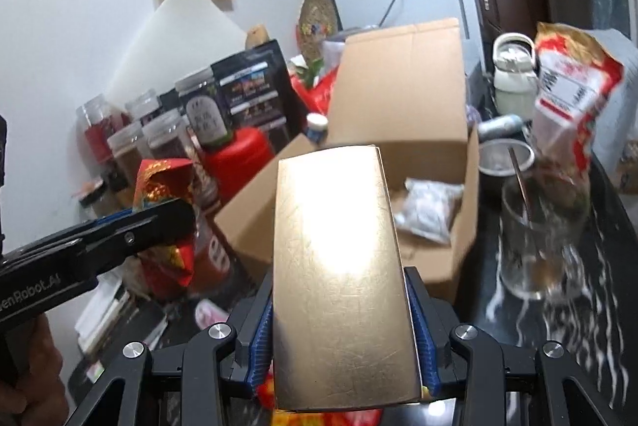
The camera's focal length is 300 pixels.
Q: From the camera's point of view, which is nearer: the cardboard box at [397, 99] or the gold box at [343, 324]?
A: the gold box
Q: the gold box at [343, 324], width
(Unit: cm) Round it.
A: approximately 4 cm
